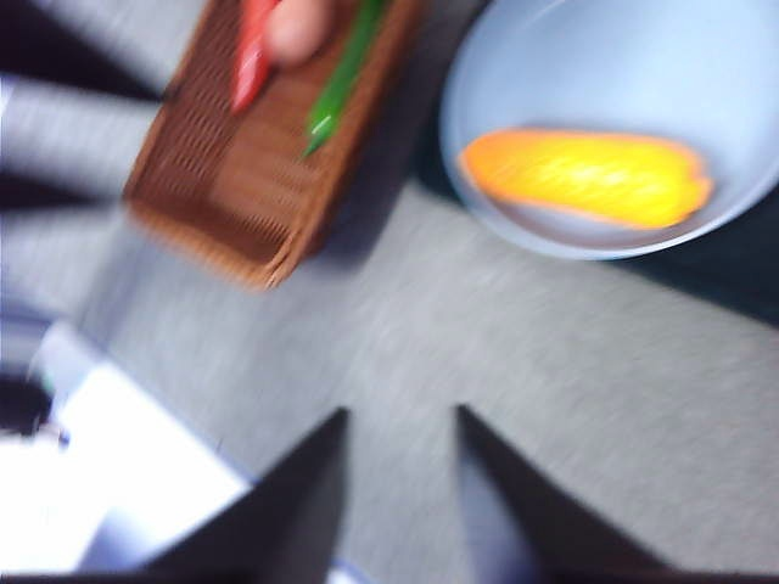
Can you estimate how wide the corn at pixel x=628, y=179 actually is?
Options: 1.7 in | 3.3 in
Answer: 1.7 in
